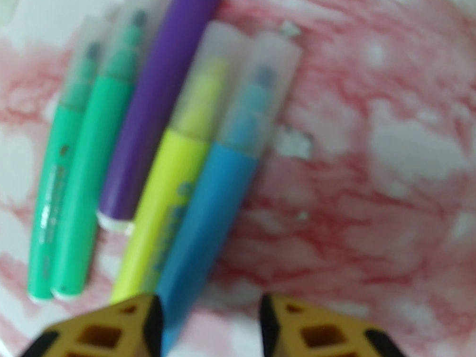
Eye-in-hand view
Direction to move the gripper sideways, away from the blue pen at [267, 76]: left.
Toward the yellow pen at [185, 144], the blue pen at [267, 76] needs a camera-frame move of 2.4cm to the left, 1.9cm down and 0.6cm forward.
